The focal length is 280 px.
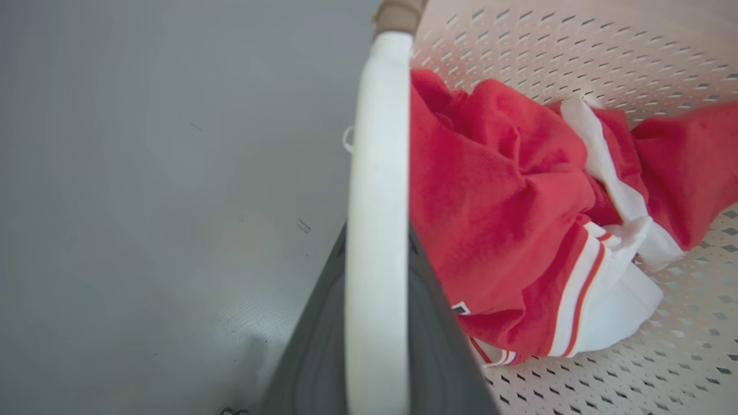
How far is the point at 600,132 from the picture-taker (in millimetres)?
159

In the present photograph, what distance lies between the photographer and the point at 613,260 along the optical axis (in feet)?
0.453
